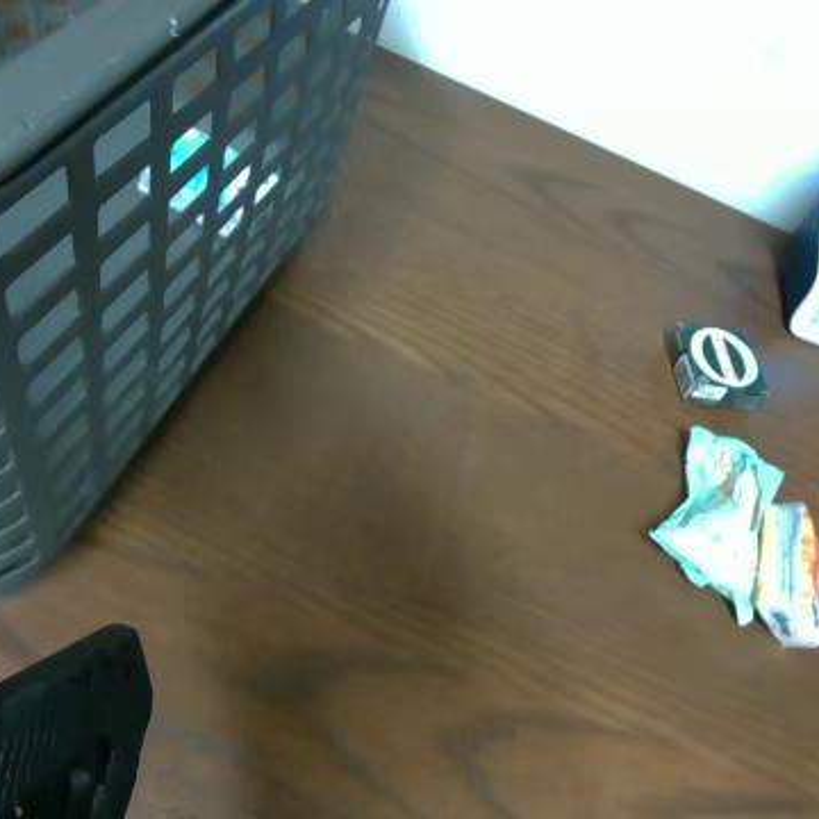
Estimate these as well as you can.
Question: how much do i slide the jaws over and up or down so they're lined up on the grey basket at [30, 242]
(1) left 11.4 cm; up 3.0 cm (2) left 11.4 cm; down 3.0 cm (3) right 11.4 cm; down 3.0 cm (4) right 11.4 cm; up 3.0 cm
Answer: (1)

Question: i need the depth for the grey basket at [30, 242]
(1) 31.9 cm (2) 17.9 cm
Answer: (2)

